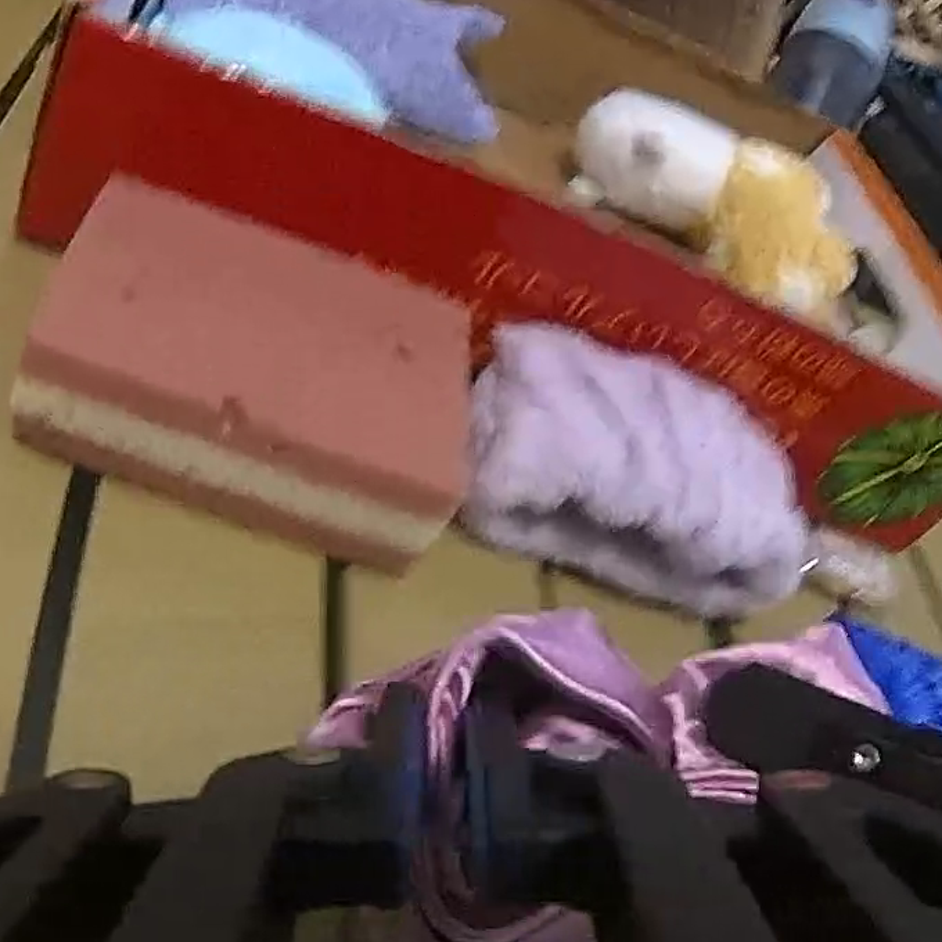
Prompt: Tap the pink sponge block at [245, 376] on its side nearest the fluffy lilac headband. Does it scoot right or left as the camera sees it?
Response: Left

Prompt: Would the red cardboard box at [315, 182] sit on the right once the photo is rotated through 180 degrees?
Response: Yes

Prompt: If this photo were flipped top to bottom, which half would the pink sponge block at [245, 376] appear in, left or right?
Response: Left

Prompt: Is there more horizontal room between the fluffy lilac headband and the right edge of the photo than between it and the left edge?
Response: No

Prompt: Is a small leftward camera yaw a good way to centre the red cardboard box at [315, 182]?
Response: Yes

